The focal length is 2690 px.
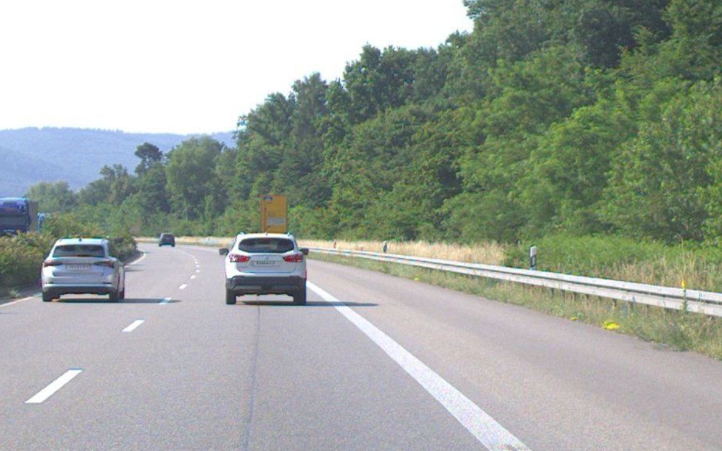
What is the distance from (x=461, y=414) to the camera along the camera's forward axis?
74.6 feet

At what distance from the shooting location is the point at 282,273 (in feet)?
189

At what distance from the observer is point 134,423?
2143cm

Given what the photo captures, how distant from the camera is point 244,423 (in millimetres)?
21492

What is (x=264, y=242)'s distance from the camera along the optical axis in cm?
5800
